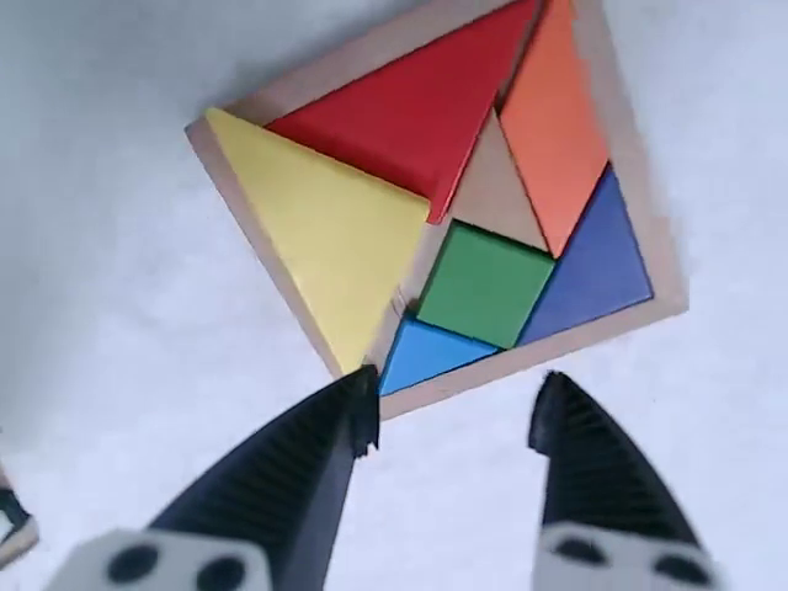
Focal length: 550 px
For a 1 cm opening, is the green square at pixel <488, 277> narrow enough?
no
